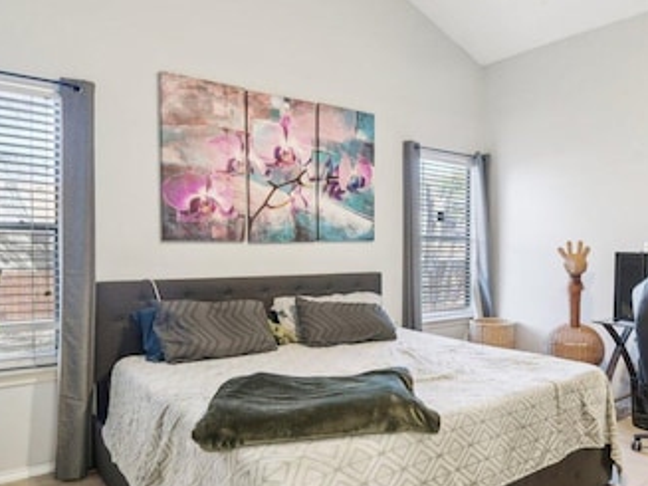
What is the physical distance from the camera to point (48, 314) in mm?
3353

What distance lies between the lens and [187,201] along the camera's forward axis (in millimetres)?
3595

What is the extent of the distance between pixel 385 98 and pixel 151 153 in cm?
189

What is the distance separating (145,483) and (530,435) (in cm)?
162

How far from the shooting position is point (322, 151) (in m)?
4.04

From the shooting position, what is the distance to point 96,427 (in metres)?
3.22

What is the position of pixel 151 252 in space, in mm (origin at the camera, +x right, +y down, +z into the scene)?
(-1007, 62, 3535)

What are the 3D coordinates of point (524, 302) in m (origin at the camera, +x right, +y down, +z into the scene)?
(1.87, 0.55, 4.54)

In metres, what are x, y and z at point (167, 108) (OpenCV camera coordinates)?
(-0.91, -0.84, 3.53)

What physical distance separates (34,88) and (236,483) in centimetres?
257

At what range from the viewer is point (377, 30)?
4319 millimetres

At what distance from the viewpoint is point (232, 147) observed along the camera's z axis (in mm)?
3712

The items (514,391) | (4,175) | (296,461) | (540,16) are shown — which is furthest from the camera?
(540,16)

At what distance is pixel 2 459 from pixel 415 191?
3.16 metres

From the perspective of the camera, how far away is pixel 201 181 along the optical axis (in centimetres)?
363

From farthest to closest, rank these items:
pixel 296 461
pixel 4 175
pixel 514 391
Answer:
pixel 4 175 > pixel 514 391 > pixel 296 461

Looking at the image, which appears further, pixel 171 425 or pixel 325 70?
pixel 325 70

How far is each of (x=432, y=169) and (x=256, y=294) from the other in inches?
79.8

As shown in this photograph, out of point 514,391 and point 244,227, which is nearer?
point 514,391

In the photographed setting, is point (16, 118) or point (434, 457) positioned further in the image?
point (16, 118)

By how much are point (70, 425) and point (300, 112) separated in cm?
240

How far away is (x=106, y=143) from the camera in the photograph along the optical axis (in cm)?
340

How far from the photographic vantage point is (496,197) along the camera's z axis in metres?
4.83
